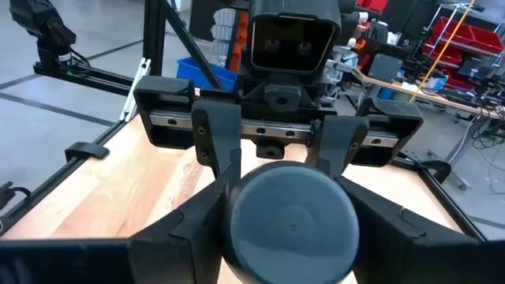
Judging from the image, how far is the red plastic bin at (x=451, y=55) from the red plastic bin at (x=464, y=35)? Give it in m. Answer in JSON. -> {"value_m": 0.324}
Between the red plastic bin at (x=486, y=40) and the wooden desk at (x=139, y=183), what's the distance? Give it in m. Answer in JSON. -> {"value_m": 5.523}
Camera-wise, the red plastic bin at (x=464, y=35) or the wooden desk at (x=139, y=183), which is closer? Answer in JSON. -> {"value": "wooden desk"}
